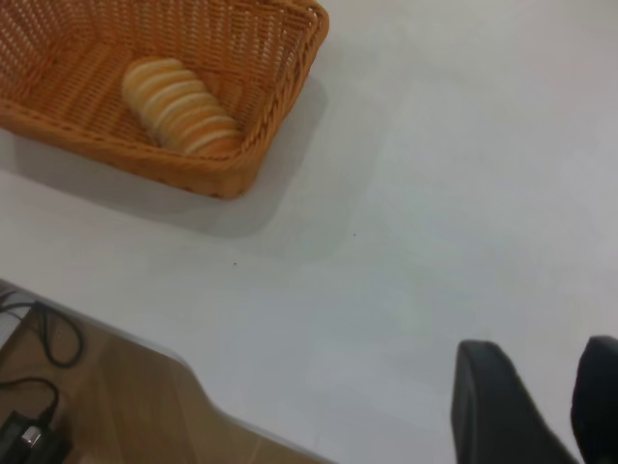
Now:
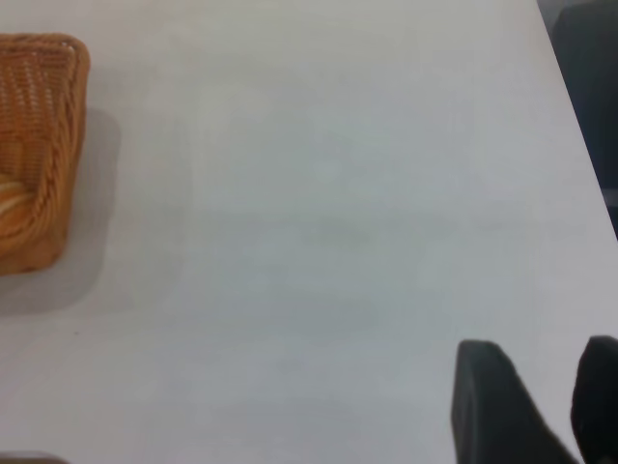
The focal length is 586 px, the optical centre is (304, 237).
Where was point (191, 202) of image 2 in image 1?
[369, 185]
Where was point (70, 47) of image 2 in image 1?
[315, 14]
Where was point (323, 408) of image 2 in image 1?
[431, 418]
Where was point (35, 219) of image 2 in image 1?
[241, 153]
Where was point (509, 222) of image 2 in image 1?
out of view
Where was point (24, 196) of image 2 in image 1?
[234, 132]
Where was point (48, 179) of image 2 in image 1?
[263, 122]
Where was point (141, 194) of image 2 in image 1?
[327, 163]
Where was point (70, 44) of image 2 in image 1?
[315, 11]
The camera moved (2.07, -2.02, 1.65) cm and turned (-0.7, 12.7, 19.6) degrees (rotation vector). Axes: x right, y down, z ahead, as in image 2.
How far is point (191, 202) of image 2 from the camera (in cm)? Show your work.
In image 1: (369, 185)
Lens distortion: small
Without the rotation = (369, 185) rotated by (0.7, -12.7, -19.6) degrees = (218, 181)
Shift in x = 218 - 191 = 27 px
Pixels from centre = 218 - 304 = -86 px
Depth = (focal length * move right - pixels from centre * move ahead) / shift = (586 * 2.07 - (-86) * 1.65) / 27 = (1213.02 - (-141.9)) / 27 = 1354.92 / 27 = 50.2 cm
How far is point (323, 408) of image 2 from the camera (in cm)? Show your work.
In image 1: (431, 418)
Lens distortion: small
Without the rotation = (431, 418) rotated by (0.7, -12.7, -19.6) degrees = (351, 375)
Shift in y = 375 - 408 = -33 px
Pixels from centre = 375 - 237 = 138 px
Depth = (focal length * move down - pixels from centre * move ahead) / shift = (586 * (-2.02) - 138 * 1.65) / (-33) = (-1183.72 - 227.7) / (-33) = -1411.42 / (-33) = 42.8 cm
